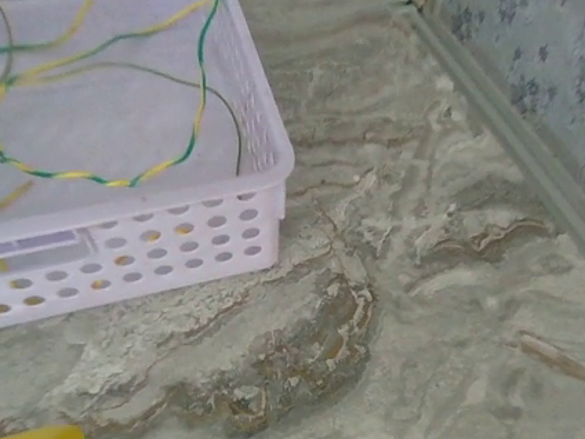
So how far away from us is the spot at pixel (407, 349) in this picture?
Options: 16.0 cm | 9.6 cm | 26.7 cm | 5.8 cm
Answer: 26.7 cm
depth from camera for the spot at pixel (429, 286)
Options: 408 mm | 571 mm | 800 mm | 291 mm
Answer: 291 mm
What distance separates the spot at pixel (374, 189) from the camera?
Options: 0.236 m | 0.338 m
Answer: 0.338 m
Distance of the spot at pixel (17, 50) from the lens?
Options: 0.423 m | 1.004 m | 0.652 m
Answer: 0.423 m
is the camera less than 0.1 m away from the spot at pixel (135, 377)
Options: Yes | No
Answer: No
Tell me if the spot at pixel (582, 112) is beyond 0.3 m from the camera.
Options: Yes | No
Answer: Yes
